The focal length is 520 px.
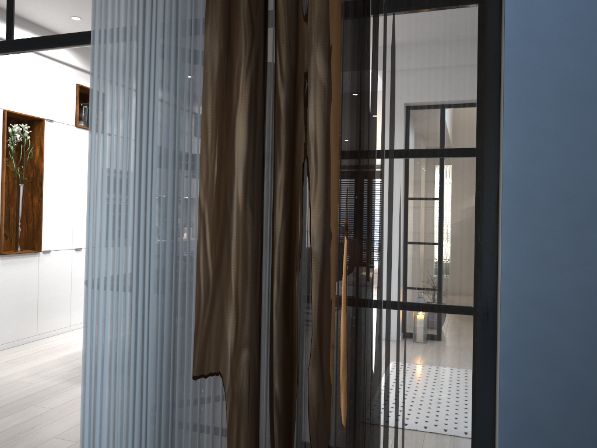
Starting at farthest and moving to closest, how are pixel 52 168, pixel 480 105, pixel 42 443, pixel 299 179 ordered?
pixel 52 168, pixel 42 443, pixel 480 105, pixel 299 179

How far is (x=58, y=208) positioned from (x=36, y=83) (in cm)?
137

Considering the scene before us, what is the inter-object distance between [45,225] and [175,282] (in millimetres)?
4582

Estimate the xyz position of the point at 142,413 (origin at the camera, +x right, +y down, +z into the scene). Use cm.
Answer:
(-52, 68, 174)

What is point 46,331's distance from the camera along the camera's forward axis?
569cm

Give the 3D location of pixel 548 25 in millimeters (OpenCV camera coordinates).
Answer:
(833, -616, 1722)

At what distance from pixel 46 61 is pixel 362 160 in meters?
5.26

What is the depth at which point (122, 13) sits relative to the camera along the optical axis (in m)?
1.80

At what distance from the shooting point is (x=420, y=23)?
1740mm

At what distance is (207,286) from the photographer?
1512 millimetres

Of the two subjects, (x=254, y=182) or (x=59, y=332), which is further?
(x=59, y=332)

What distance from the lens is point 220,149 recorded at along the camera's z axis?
153 centimetres

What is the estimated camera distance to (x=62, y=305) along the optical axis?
5890 mm

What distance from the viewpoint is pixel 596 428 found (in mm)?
1659

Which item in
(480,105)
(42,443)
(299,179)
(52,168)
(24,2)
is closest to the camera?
(299,179)

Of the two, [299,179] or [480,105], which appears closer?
[299,179]

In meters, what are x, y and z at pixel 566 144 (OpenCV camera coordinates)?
(0.88, -0.22, 1.70)

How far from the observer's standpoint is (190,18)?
1.72 meters

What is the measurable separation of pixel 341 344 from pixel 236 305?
33 centimetres

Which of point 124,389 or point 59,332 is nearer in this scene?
point 124,389

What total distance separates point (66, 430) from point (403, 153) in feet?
9.47

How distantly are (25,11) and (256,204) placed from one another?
1556mm

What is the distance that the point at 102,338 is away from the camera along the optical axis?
5.91 feet
